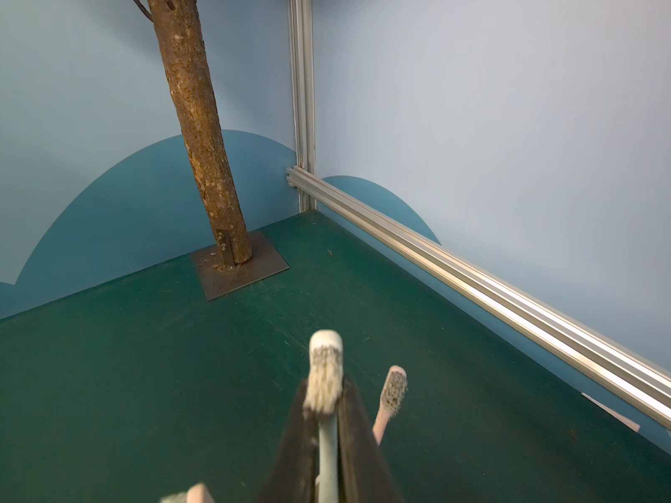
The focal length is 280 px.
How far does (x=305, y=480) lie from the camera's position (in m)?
0.06

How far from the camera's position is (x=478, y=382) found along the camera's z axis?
36.1cm

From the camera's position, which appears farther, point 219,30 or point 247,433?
point 219,30

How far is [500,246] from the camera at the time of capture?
390 mm

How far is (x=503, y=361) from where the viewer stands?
386 mm

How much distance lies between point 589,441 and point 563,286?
0.15 meters

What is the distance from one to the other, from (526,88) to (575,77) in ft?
0.14

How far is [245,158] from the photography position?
580 mm

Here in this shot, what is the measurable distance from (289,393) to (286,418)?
0.03 metres

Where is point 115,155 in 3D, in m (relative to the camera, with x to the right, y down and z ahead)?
(-0.368, -0.149, 0.443)

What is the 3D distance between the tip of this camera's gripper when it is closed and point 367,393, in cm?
27.1

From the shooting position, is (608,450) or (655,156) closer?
(655,156)

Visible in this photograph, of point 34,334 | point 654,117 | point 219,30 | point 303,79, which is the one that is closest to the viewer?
point 654,117

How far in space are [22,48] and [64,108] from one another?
73mm

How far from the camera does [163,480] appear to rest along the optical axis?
0.27 metres

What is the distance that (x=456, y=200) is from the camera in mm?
420

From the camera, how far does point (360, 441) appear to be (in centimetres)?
7.0

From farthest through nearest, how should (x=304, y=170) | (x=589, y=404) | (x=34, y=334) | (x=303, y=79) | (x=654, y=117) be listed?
1. (x=304, y=170)
2. (x=303, y=79)
3. (x=34, y=334)
4. (x=589, y=404)
5. (x=654, y=117)

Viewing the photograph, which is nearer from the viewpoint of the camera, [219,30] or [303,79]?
[219,30]

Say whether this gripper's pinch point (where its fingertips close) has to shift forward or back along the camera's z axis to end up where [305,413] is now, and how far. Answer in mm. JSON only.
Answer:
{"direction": "back", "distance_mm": 20}

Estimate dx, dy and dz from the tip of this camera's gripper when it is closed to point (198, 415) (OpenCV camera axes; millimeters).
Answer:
(-148, 122, 215)

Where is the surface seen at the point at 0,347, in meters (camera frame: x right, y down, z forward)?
(-0.456, 0.122, 0.367)

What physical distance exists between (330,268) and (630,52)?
1.402ft

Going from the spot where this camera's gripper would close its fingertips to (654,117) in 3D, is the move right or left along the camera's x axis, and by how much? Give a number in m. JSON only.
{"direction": "right", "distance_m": 0.276}

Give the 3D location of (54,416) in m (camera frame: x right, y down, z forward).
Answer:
(-0.309, 0.169, 0.304)

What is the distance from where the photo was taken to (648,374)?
0.28 metres

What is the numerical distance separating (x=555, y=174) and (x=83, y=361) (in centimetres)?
60.7
